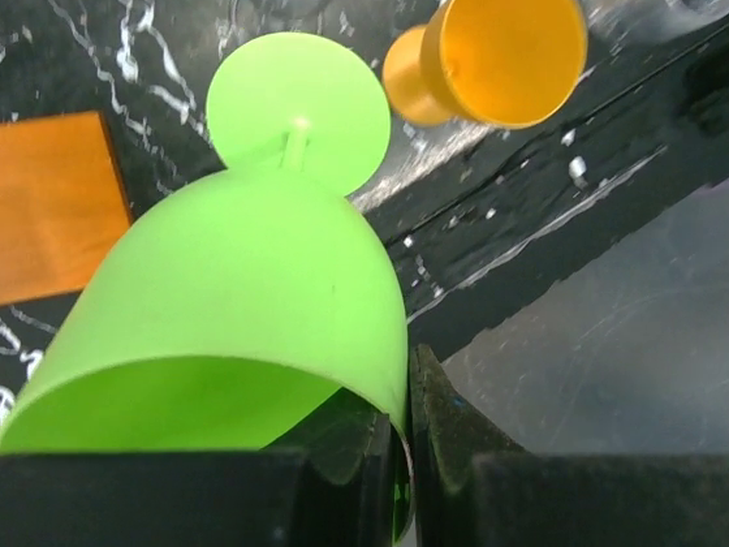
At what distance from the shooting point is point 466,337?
0.51m

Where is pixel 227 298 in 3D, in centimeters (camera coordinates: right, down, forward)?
(-2.3, 0.4, 9.8)

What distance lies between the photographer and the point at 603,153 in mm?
497

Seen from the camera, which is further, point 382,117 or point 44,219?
point 44,219

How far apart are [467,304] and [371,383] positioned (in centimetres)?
42.0

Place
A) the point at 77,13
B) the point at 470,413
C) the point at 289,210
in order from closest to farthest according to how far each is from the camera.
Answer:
the point at 470,413 < the point at 289,210 < the point at 77,13

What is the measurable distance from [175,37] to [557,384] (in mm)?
448

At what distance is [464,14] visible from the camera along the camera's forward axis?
341mm

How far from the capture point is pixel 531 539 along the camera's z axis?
0.03m

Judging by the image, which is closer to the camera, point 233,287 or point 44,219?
point 233,287

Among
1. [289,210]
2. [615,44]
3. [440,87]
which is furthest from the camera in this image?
[615,44]

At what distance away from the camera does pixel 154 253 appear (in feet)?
0.36

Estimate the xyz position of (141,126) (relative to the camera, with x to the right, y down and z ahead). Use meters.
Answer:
(-0.163, -0.107, 0.429)

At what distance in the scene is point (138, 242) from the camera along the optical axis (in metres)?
0.12

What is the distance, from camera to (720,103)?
49.1 cm

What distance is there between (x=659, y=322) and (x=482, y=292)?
0.20 m

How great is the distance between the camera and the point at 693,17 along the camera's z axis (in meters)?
0.30

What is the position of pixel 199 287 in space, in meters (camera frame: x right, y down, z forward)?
(-0.028, 0.002, 0.101)

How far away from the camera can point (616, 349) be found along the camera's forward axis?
0.55 meters

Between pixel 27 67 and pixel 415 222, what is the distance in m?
0.30

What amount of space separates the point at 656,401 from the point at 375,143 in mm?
491

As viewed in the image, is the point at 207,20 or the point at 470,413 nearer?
the point at 470,413
